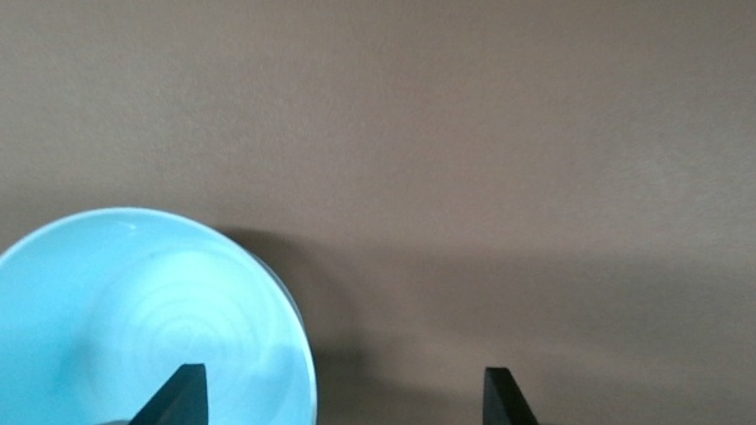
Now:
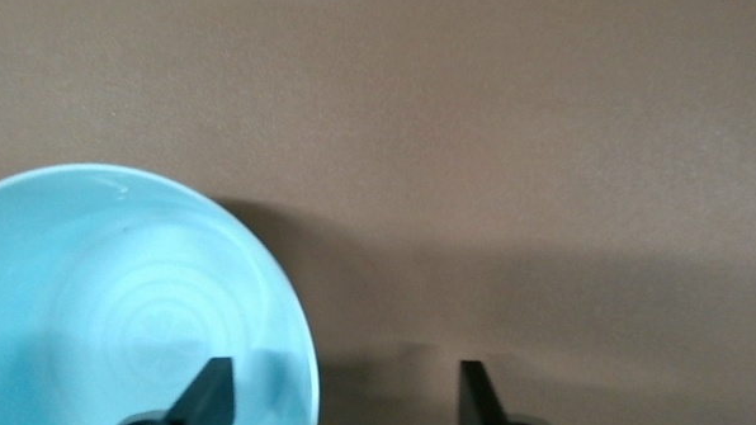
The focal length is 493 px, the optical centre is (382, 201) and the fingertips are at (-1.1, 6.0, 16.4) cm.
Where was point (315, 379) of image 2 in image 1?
[313, 382]
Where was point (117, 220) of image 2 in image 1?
[143, 247]
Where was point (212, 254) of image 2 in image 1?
[226, 276]
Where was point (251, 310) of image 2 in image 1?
[260, 324]
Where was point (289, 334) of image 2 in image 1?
[293, 344]
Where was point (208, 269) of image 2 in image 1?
[223, 289]
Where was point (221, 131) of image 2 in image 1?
[234, 169]
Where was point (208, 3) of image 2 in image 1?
[223, 57]
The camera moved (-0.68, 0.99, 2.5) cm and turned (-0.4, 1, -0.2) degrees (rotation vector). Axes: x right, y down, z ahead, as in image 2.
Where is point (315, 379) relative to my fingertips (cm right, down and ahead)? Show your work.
Match in image 1: (313, 382)
Lens distortion: small
Without the rotation = (313, 382) rotated by (0.4, -1, 0.2) degrees = (304, 378)
Parallax in x = 304 - 315 = -11 px
Pixels from centre = 304 - 382 = -78 px
Depth = (focal length * move right - pixels from centre * move ahead) / parallax = (493 * (-0.68) - (-78) * 2.5) / (-11) = (-335.24 - (-195)) / (-11) = -140.24 / (-11) = 12.7 cm
Right of the camera = (x - centre x) * depth / focal length = (315 - 382) * 12.7 / 493 = -1.7 cm
Down from the camera = (y - centre y) * depth / focal length = (379 - 201) * 12.7 / 493 = 4.6 cm
From the fingertips = (right, down, depth) - fingertips = (-1.7, 4.6, 12.7) - (-1.1, 6.0, 16.4) = (-0.6, -1.4, -3.7) cm
Would closing now pinch that exact spot? maybe
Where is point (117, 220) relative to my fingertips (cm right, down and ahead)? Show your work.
Match in image 1: (143, 247)
Lens distortion: small
Without the rotation = (143, 247) rotated by (0.4, -1, 0.2) degrees = (132, 243)
Parallax in y = 243 - 220 = 23 px
Pixels from centre = 243 - 201 = 42 px
Depth = (focal length * move down - pixels from centre * move ahead) / parallax = (493 * 0.99 - 42 * 2.5) / 23 = (488.07 - 105) / 23 = 383.07 / 23 = 16.7 cm
Right of the camera = (x - centre x) * depth / focal length = (117 - 382) * 16.7 / 493 = -9.0 cm
Down from the camera = (y - centre y) * depth / focal length = (220 - 201) * 16.7 / 493 = 0.6 cm
From the fingertips = (right, down, depth) - fingertips = (-9.0, 0.6, 16.7) - (-1.1, 6.0, 16.4) = (-7.9, -5.4, 0.3) cm
Would closing now pinch that exact spot? no
